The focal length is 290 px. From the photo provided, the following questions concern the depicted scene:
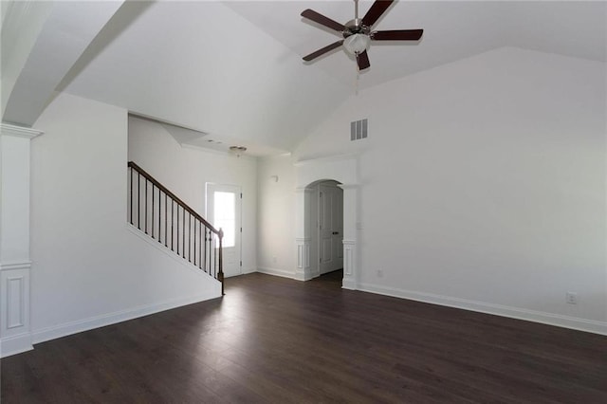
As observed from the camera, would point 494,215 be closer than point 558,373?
No

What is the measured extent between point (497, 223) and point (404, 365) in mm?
2738

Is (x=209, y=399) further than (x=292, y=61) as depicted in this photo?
No

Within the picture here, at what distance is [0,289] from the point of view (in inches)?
121

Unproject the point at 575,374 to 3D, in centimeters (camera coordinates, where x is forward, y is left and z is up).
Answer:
(278, -259, -164)

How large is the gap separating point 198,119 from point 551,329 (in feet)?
19.3

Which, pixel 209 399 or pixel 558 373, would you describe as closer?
pixel 209 399

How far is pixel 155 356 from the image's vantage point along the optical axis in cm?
306

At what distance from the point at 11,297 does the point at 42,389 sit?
4.03 ft

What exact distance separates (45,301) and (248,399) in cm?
281

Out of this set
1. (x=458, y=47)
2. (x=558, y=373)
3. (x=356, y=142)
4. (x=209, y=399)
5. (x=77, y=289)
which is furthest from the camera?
(x=356, y=142)

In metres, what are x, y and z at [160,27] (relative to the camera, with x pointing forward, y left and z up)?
(3.31, 1.62, 1.98)

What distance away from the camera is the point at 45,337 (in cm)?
339

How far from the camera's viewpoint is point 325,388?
2.52m

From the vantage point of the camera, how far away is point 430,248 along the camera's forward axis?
16.2ft

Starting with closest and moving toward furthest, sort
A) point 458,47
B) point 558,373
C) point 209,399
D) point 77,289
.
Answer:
point 209,399
point 558,373
point 77,289
point 458,47

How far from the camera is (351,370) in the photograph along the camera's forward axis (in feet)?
9.20

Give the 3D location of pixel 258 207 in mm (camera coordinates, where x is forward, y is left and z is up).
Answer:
(7484, 1156, -134)

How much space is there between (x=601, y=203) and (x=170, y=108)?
5989mm

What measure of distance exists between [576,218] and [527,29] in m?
2.51

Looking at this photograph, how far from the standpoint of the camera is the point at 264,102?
5.15 metres

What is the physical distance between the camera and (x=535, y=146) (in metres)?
4.12

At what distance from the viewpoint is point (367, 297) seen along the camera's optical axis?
524cm
